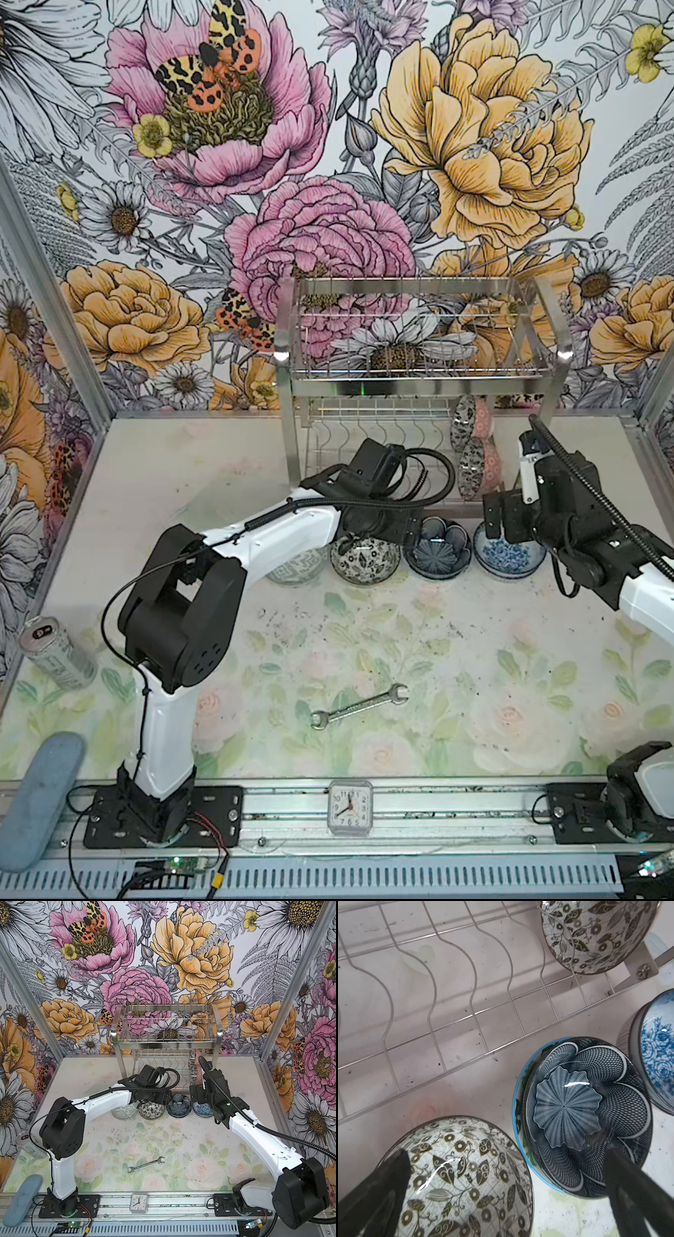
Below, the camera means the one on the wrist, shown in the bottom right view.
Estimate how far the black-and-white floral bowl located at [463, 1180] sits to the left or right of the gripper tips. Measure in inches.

Left 1.5 in.

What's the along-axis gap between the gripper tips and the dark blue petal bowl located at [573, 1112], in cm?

Approximately 9.7 cm.

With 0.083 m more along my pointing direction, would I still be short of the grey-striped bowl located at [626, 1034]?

Yep.

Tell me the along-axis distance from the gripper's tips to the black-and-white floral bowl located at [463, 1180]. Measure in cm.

Approximately 5.7 cm.

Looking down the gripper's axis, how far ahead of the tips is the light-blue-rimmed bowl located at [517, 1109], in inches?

Approximately 2.6 in.

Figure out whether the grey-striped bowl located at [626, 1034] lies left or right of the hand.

Right.

